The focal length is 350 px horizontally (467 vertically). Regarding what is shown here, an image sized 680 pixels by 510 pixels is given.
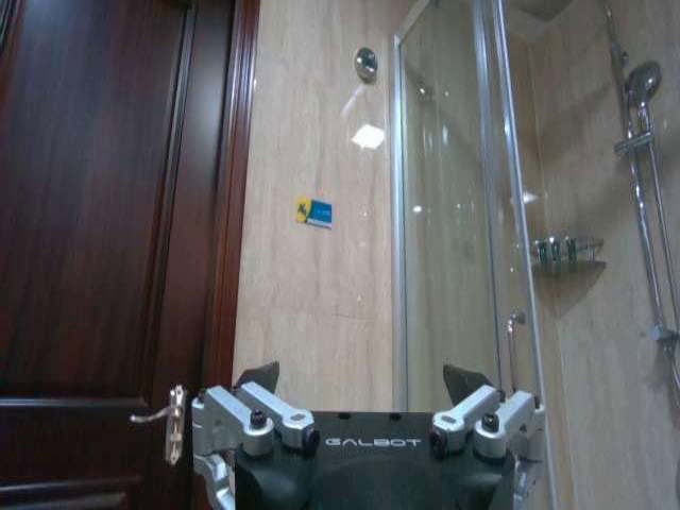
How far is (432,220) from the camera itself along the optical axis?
1.102 m

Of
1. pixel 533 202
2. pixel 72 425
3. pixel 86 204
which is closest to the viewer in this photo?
pixel 72 425

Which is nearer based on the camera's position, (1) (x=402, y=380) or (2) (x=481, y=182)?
(2) (x=481, y=182)

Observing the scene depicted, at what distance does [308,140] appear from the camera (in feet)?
3.583

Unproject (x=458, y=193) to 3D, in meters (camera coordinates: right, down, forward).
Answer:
(0.317, -0.139, 1.000)

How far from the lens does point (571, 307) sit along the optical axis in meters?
1.423

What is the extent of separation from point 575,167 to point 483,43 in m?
0.835

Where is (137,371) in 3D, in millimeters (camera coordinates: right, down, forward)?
(-527, 212, 859)

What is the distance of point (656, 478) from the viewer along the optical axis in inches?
44.00

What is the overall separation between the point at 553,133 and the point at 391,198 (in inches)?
36.19

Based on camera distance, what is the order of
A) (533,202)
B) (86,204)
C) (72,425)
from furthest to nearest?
(533,202)
(86,204)
(72,425)

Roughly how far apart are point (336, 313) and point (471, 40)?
2.245 ft

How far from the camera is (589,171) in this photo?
141.7cm

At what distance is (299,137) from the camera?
1.079m

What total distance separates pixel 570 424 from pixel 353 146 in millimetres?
1166

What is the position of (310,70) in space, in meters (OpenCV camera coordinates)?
(-0.123, -0.464, 1.141)

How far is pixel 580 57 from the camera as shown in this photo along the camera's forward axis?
1.501 m

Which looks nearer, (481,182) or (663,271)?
(481,182)

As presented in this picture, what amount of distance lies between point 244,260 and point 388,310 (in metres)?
0.453

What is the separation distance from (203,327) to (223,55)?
2.150 ft

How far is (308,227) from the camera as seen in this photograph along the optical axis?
3.401ft

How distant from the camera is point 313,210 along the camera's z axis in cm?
105.4

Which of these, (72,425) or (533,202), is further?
(533,202)
